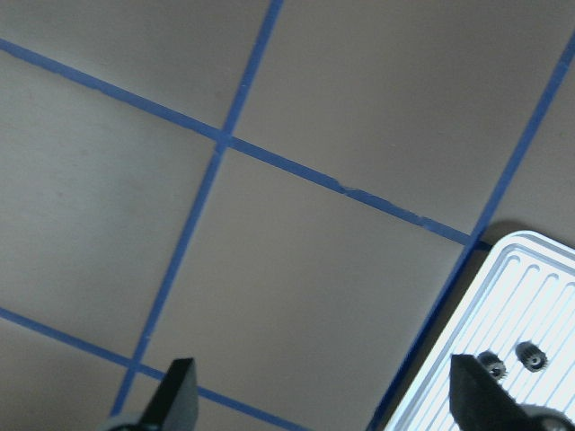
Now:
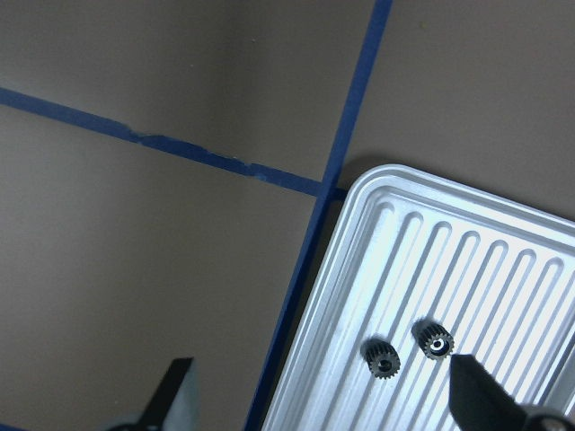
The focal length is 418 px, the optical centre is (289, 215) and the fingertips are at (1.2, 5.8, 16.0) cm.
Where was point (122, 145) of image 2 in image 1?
[332, 194]
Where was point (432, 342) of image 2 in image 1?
[532, 358]
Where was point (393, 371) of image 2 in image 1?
[500, 376]
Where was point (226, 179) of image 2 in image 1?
[402, 225]
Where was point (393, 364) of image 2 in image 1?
[501, 371]
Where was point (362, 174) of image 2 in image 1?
[505, 235]
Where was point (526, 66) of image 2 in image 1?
out of view
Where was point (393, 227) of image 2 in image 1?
[517, 272]
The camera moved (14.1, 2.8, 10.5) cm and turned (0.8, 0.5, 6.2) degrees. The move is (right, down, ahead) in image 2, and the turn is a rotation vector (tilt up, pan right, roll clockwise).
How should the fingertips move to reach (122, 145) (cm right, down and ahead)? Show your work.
Same point in image 1: (332, 194)
Lens distortion: small
Without the rotation = (332, 194) rotated by (-0.8, -0.5, -6.2) degrees = (326, 196)
Disparity in x = 326 - 122 = 204 px
Pixels from centre = 326 - 289 = 37 px
Depth = (focal length * move right - pixels from centre * move ahead) / disparity = (418 * 14.1 - 37 * 10.5) / 204 = (5893.8 - 388.5) / 204 = 5505.3 / 204 = 27.0 cm
Right of the camera = (x - centre x) * depth / focal length = (122 - 289) * 27.0 / 418 = -10.8 cm
Down from the camera = (y - centre y) * depth / focal length = (145 - 215) * 27.0 / 418 = -4.5 cm
From the fingertips = (right, down, depth) - fingertips = (-10.8, -4.5, 27.0) - (1.2, 5.8, 16.0) = (-12.0, -10.3, 11.0) cm
Would closing now pinch that exact spot? no
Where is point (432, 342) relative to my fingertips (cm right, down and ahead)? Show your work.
Same point in image 1: (532, 358)
Lens distortion: small
Without the rotation = (532, 358) rotated by (-0.8, -0.5, -6.2) degrees = (543, 337)
Disparity in x = 543 - 432 = 111 px
Pixels from centre = 543 - 289 = 254 px
Depth = (focal length * move right - pixels from centre * move ahead) / disparity = (418 * 14.1 - 254 * 10.5) / 111 = (5893.8 - 2667) / 111 = 3226.8 / 111 = 29.1 cm
Right of the camera = (x - centre x) * depth / focal length = (432 - 289) * 29.1 / 418 = 10.0 cm
Down from the camera = (y - centre y) * depth / focal length = (342 - 215) * 29.1 / 418 = 8.8 cm
From the fingertips = (right, down, depth) - fingertips = (10.0, 8.8, 29.1) - (1.2, 5.8, 16.0) = (8.8, 3.0, 13.1) cm
Would closing now pinch that exact spot? no
